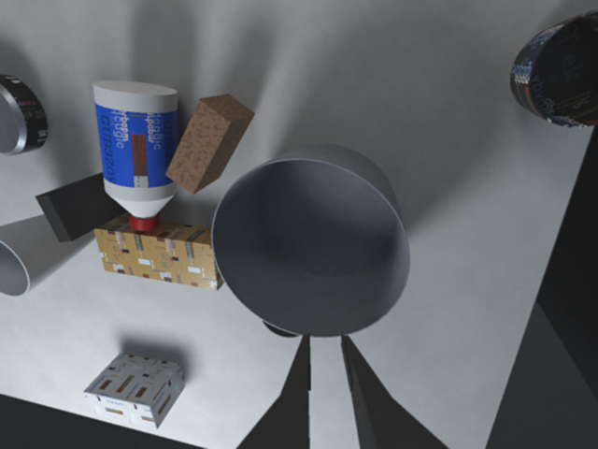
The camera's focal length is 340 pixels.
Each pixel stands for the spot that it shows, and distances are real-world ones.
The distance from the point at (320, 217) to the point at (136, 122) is 7 in.
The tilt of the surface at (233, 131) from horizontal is 90°.
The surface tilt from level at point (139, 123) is 38°.
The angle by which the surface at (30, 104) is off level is 90°.
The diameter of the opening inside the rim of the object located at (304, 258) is 6 in.
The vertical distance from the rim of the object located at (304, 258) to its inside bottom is 3 in.
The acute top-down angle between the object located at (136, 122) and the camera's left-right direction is 81°.
